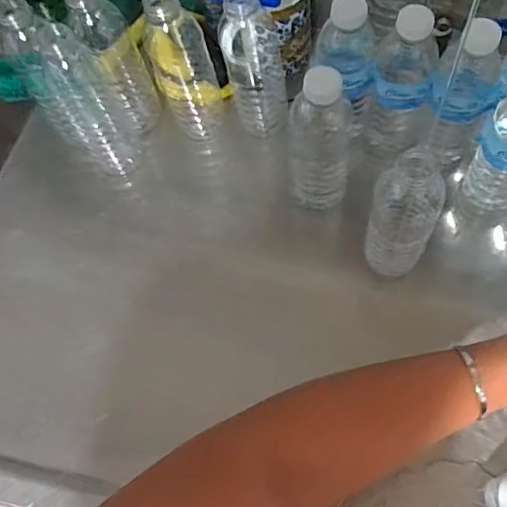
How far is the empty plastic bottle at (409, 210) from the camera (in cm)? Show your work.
Endpoints: (426, 145), (383, 276)
Actual size ≈ 12.4 cm
Size in pixels = √((426 - 383)² + (276 - 145)²) = 138 px
Focal length ≈ 530 px
Depth = focal length × actual size / size in pixels = 530 × 12.4 / 138 = 47.6 cm
